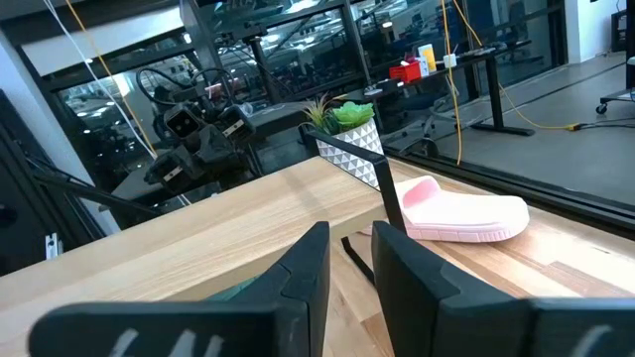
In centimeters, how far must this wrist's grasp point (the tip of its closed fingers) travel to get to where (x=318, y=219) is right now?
13.3

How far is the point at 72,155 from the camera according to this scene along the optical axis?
3.360 m

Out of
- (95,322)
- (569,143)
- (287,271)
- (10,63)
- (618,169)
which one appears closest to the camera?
(95,322)

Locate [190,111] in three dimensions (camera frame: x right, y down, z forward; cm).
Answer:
(-23.2, -11.8, 55.7)

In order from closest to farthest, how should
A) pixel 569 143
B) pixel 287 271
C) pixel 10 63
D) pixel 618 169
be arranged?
pixel 287 271 < pixel 618 169 < pixel 569 143 < pixel 10 63

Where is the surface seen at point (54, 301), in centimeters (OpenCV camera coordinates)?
(-20.9, 9.5, 24.6)

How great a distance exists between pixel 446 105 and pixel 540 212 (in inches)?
147.83

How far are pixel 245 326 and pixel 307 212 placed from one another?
22.4 cm

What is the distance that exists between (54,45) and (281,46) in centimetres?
219.0

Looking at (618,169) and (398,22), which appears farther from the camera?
(398,22)

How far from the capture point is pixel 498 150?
117.82 inches

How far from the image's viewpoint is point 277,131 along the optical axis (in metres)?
1.176

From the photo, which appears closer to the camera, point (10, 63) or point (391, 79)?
point (391, 79)

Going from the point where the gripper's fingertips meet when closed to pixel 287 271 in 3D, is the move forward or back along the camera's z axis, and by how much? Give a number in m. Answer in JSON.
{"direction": "back", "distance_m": 0.040}

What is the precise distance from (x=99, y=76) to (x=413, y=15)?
3.387 meters

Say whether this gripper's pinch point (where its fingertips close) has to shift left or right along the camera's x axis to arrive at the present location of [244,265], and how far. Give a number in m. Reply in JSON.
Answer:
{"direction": "left", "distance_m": 0.065}

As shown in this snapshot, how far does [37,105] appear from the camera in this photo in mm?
3161

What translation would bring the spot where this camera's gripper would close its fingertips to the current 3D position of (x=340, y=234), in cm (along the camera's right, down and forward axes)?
(0.2, 2.2, 12.4)

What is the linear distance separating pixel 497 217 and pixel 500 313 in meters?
0.385

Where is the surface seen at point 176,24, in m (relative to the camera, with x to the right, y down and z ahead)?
(-1.508, -1.589, 3.259)

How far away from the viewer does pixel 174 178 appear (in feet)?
1.831

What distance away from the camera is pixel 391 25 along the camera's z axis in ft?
11.668

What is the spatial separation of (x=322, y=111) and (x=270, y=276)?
0.614m

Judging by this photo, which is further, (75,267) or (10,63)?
(10,63)

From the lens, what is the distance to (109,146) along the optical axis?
3407 millimetres

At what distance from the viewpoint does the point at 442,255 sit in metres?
0.393

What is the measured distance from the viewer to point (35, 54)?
10.084 ft
